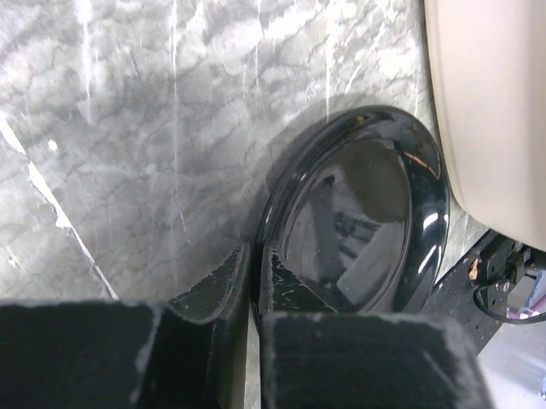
What's the depth of pixel <141, 63> in this frame?
(1) 0.055 metres
(2) 0.027 metres
(3) 0.115 metres
(4) 0.013 metres
Answer:
3
How far is pixel <219, 222> from me, looking through this camera?
(1) 0.031 metres
(2) 0.143 metres
(3) 0.066 metres
Answer:
2
How far does pixel <364, 103> lie from the point of view of this shot?
(1) 0.079 metres
(2) 0.119 metres
(3) 0.180 metres
Answer:
3
How far off is pixel <235, 202> from whoever took this picture?
(1) 0.313 metres
(2) 0.146 metres
Answer:
2
Is it pixel <95, 355> or pixel <503, 105> that's farther from the camera?
(1) pixel <503, 105>
(2) pixel <95, 355>
Answer:
1
Measure pixel <503, 105> to pixel <141, 63>, straight line.
(1) 0.315 metres
(2) 0.170 metres
(3) 1.086 metres
(4) 0.585 metres
Answer:
2
I want to know how far pixel <325, 158> is from the camera.
(1) 0.162 metres
(2) 0.105 metres
(3) 0.068 metres
(4) 0.044 metres
Answer:
1
Tell me the distance between pixel <364, 103> and pixel <95, 355>.
(1) 0.049 metres
(2) 0.339 metres
(3) 0.093 metres
(4) 0.178 metres
Answer:
4
